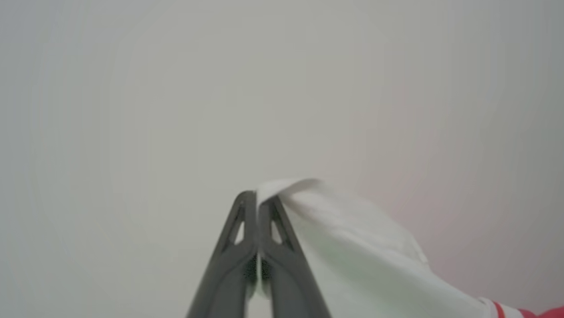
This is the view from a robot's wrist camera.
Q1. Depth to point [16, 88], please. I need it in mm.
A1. 322 mm

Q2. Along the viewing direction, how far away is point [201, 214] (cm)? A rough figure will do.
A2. 38 cm

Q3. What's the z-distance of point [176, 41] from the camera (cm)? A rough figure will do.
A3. 35 cm

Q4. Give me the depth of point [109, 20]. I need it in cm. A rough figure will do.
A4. 33 cm

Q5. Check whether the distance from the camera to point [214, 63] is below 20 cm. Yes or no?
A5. No

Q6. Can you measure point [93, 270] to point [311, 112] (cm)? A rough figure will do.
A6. 31 cm

